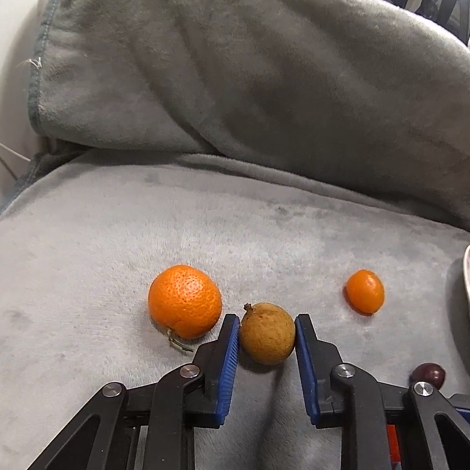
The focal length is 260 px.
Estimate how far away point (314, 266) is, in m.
0.175
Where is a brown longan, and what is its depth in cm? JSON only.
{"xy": [267, 333], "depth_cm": 10.9}
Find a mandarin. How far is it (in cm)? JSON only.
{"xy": [185, 307], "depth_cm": 10.9}
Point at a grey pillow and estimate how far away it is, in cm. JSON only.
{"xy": [273, 80], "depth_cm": 16.5}
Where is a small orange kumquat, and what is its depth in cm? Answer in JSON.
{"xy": [364, 292], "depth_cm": 15.3}
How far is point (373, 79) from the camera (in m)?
0.155
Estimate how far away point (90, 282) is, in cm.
12.8
